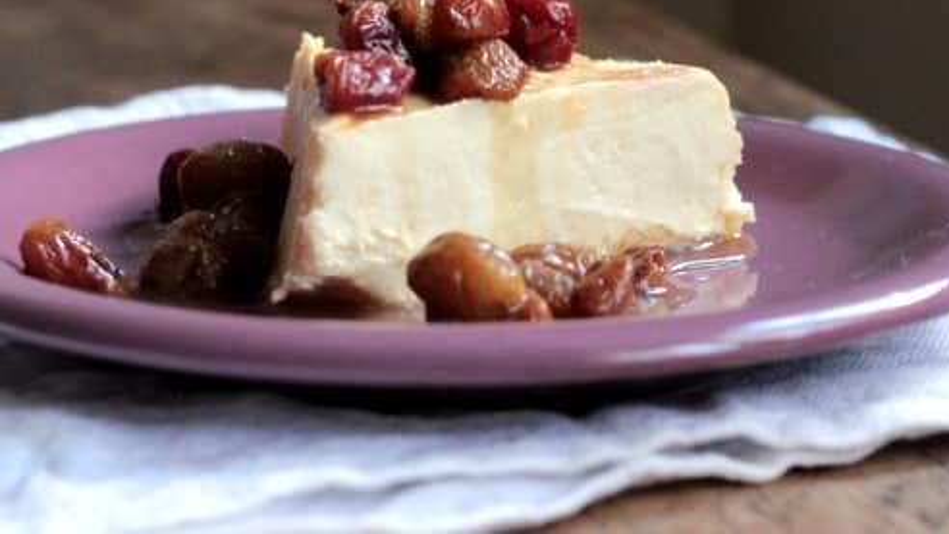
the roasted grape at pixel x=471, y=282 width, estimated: 0.6 in
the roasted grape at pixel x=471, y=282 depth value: 21.0 in
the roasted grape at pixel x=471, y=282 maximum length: 1.0 in
